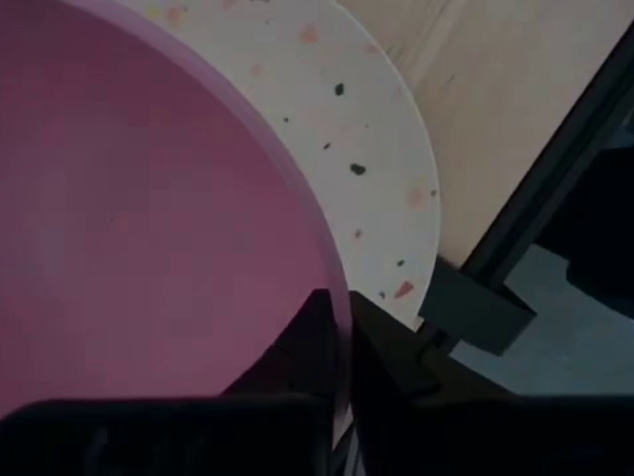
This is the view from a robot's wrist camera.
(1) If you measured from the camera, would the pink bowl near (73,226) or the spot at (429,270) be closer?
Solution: pink bowl near (73,226)
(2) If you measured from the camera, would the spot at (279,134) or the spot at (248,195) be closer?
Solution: spot at (248,195)
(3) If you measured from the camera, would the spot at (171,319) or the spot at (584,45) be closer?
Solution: spot at (171,319)
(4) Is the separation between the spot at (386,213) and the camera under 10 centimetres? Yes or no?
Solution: no
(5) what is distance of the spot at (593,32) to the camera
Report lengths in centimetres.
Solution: 16.0
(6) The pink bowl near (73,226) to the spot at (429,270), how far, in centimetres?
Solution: 13.7
